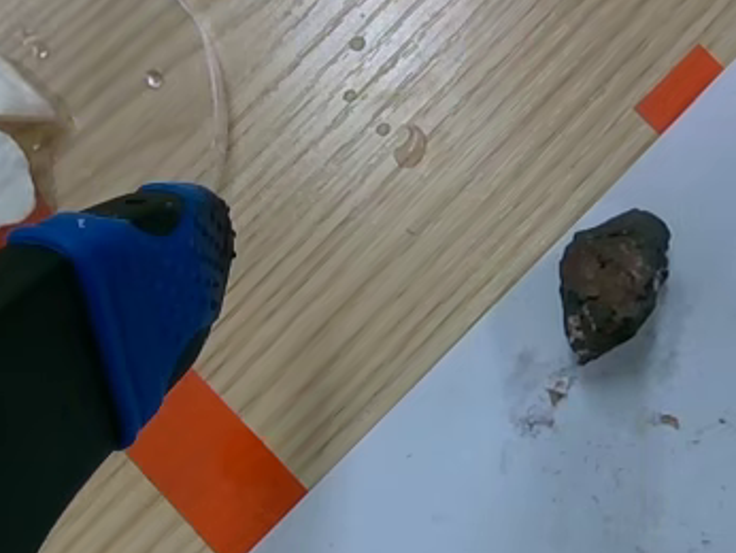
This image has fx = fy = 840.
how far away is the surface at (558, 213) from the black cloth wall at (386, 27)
I don't see the black cloth wall anywhere in the frame.
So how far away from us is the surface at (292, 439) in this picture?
around 163 millimeters
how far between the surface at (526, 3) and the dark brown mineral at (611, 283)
around 65 millimeters
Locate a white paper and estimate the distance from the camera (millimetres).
(679, 543), 149 millimeters
